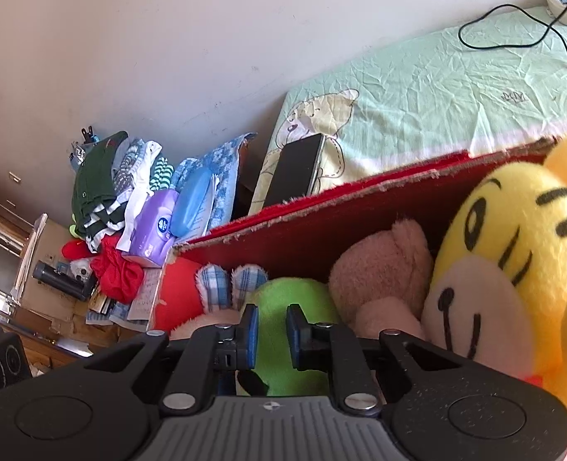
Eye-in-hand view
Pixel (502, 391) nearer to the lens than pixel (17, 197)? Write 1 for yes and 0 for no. 1
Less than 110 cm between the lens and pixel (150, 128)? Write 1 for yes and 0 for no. 1
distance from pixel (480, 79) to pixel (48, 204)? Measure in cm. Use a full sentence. The vector from pixel (480, 79) to pixel (48, 204) has a length of 190 cm.
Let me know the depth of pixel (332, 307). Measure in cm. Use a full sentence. The camera sees pixel (332, 307) at a depth of 17 cm.
